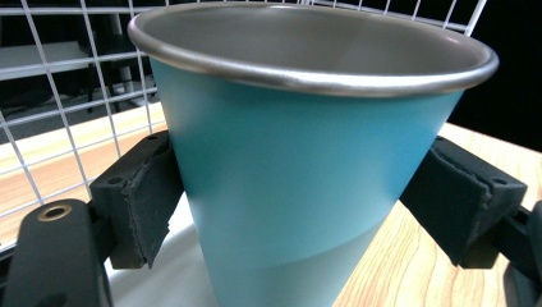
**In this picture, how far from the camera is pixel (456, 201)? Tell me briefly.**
Somewhere near 3.0in.

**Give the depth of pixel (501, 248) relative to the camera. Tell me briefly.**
Roughly 2.8in from the viewpoint.

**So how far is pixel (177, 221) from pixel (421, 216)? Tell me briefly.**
Close to 5.8in.

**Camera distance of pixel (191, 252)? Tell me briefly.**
Estimated at 6.7in.

